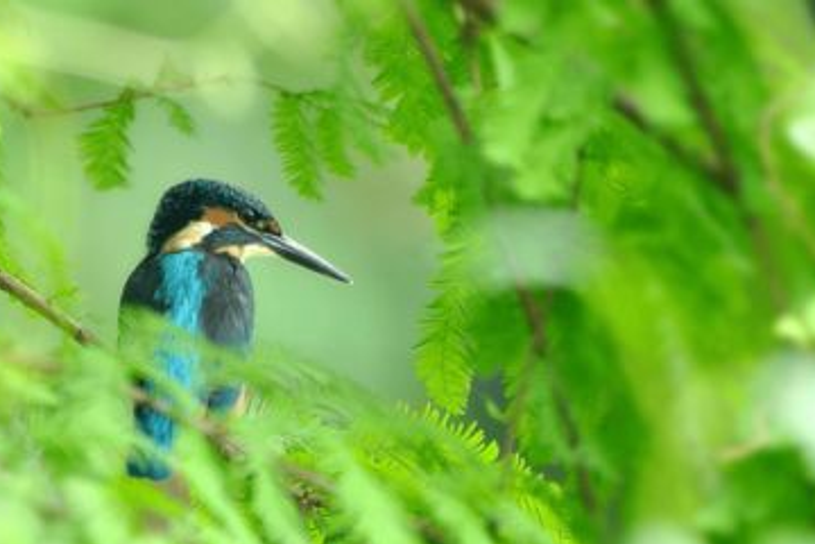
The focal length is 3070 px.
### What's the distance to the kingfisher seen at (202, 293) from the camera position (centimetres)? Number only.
121.0

